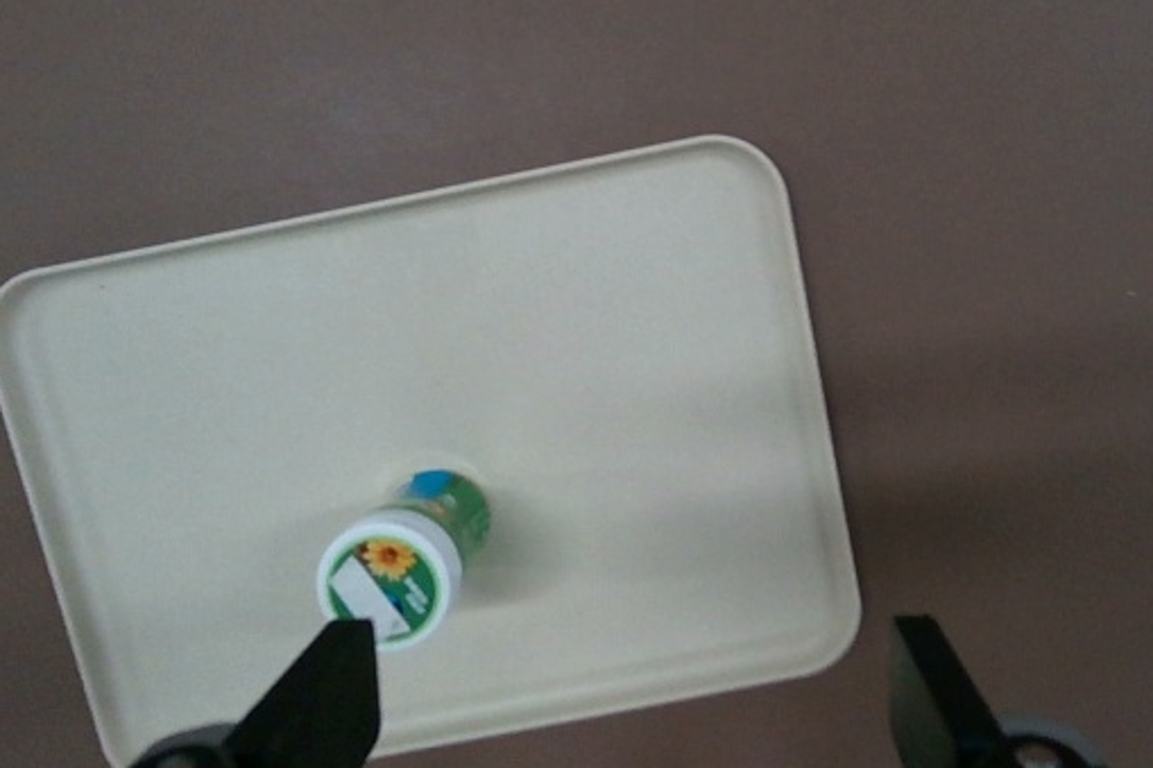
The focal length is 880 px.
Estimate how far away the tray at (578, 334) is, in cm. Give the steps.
True size ≈ 38.8 cm
Edges: (43, 547), (820, 392)
Apparent size = √((820 - 43)² + (547 - 392)²) = 792 px
Depth = focal length · true size / apparent size = 880 · 38.8 / 792 = 43.1 cm
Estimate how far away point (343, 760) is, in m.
0.13
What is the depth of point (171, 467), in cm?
42.5
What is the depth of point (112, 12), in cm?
40.1
